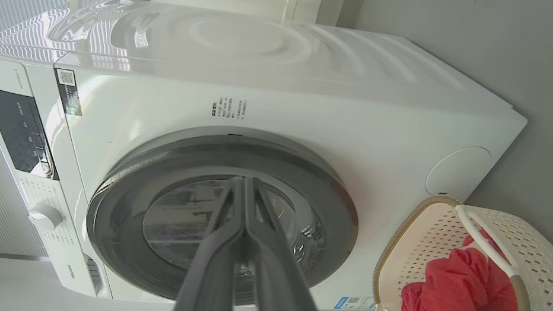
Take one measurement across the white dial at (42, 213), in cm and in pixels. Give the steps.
Real span ≈ 5.3 cm
Opposite edges: (34, 205), (55, 227)
Apparent span = √((55 - 34)² + (227 - 205)²) = 30 px
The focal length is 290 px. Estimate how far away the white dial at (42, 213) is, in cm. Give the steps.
Distance = focal length × real span / apparent span = 290 × 5.3 / 30 = 51.2 cm
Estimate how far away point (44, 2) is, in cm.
117.4
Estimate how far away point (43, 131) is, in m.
0.43
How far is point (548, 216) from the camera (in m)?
0.41
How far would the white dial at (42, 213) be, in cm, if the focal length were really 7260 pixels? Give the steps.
Distance = focal length × real span / apparent span = 7260 × 5.3 / 30 = 1282.6 cm
